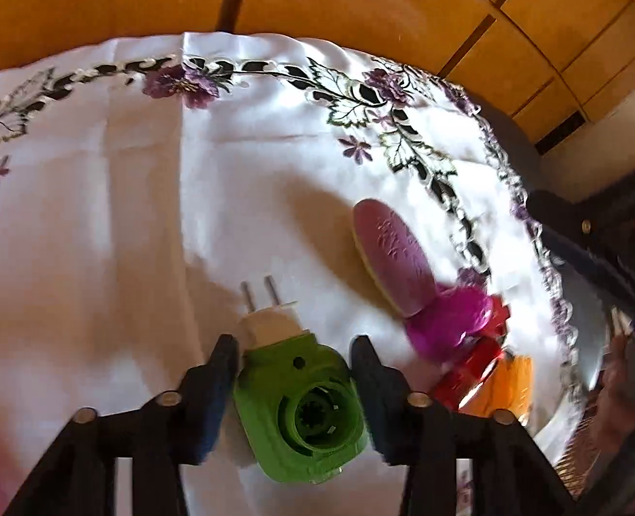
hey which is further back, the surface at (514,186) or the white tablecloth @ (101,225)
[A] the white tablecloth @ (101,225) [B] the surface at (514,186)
B
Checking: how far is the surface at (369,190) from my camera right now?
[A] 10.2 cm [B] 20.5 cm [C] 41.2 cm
B
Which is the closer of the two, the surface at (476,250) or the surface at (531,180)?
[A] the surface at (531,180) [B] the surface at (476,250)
B
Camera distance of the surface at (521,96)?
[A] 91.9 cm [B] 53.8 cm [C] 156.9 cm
B
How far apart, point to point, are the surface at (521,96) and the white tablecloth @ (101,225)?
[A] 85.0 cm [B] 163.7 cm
A
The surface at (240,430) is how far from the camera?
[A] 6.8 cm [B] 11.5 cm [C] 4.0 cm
B
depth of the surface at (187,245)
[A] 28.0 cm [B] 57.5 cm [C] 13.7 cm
C
